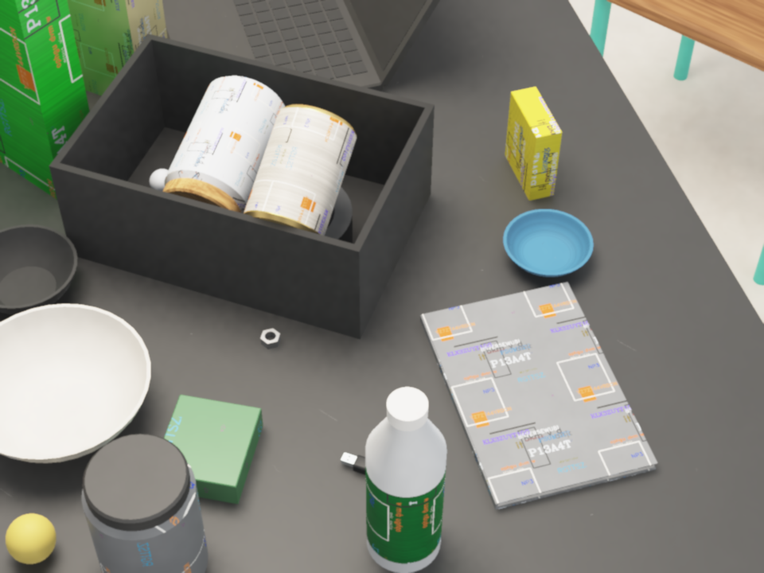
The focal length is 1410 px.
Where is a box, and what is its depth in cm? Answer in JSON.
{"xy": [216, 443], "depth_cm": 119.0}
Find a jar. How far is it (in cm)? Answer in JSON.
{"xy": [225, 144], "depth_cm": 128.1}
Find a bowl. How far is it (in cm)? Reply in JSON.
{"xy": [547, 243], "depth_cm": 137.4}
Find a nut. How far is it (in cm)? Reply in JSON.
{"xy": [270, 334], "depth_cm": 129.7}
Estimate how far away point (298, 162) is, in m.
1.232
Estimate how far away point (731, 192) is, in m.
2.579
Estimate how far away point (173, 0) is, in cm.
160.6
